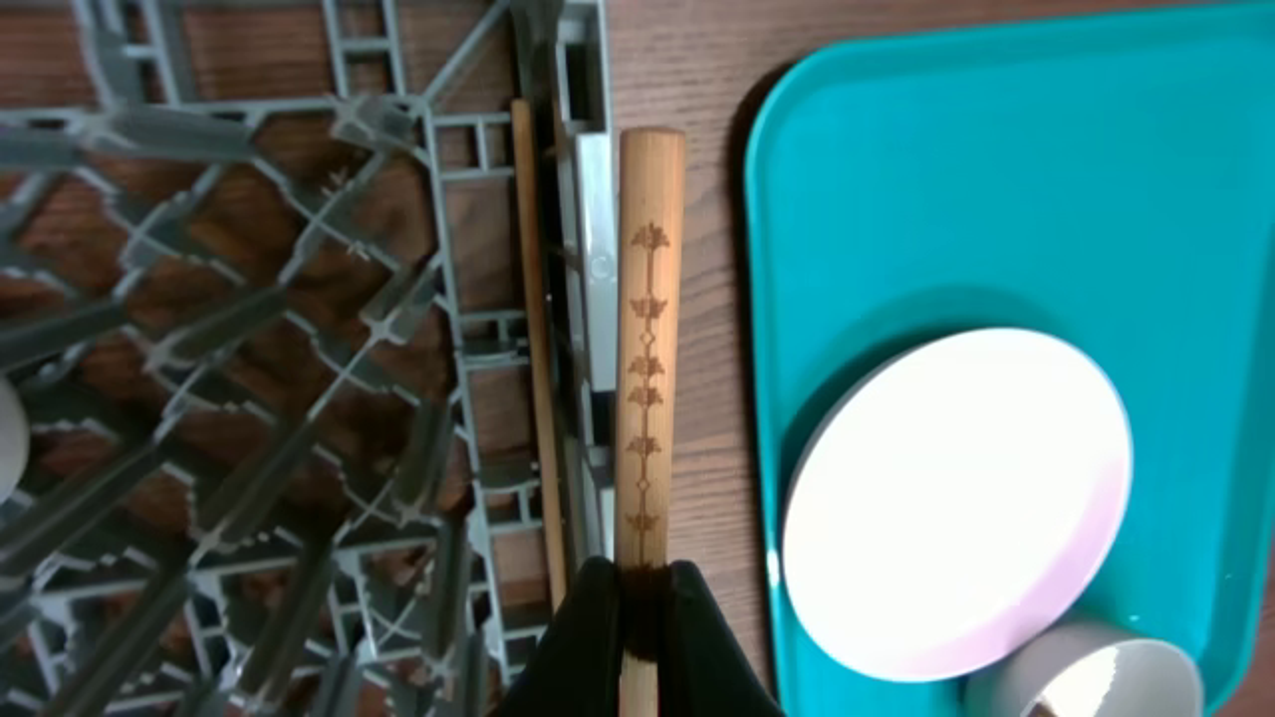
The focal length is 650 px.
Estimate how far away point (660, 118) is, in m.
0.259
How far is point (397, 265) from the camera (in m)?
0.237
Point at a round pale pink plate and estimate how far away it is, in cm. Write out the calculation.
Pixel: (959, 498)
Endpoints: (798, 615), (1114, 389)
Apparent size = √((1114 - 798)² + (615 - 389)²) = 388 px
True size ≈ 18.6 cm
Distance from the camera = focal length × true size / apparent size = 650 × 18.6 / 388 = 31.2 cm
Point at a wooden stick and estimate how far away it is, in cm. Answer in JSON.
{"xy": [524, 140], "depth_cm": 22.5}
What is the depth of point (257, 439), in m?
0.256
